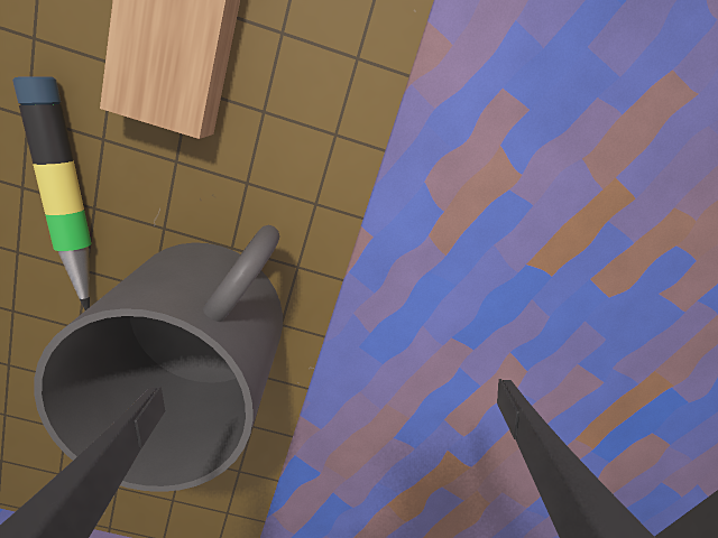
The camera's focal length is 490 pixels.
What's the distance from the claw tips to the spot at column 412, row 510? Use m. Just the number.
0.22
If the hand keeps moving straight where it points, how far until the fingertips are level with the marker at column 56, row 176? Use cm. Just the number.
11
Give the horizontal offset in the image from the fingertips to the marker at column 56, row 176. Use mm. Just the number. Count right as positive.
-135
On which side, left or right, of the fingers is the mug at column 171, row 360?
left
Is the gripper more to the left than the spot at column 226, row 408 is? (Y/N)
N
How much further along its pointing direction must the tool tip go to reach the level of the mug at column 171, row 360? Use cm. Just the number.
12
